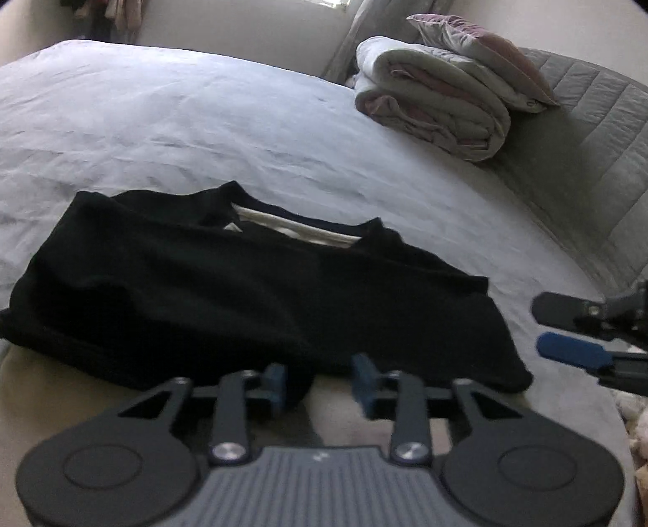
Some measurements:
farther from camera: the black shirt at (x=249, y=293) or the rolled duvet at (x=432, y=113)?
The rolled duvet.
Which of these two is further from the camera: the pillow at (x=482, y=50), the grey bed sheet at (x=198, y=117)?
The pillow.
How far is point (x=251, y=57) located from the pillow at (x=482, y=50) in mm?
1767 millimeters.
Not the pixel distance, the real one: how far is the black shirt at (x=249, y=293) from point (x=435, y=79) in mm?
908 millimeters.
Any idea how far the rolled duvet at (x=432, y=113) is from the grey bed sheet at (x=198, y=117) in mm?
719 millimeters.
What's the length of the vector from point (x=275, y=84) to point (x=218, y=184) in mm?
679 millimeters.
